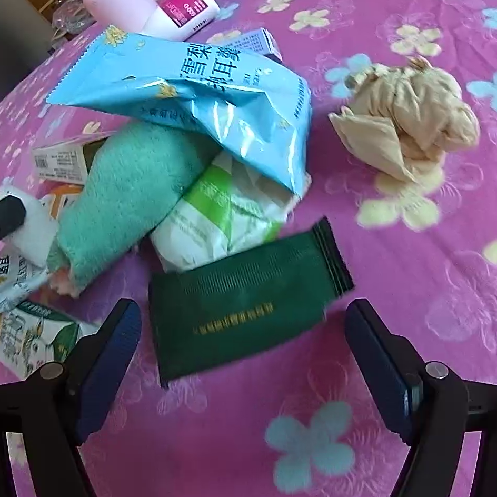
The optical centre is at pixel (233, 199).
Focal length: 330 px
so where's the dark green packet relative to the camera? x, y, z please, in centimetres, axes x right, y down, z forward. (-0.5, 3.3, 11.4)
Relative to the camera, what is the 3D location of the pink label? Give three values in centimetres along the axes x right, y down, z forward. (-5.5, -21.5, 27.3)
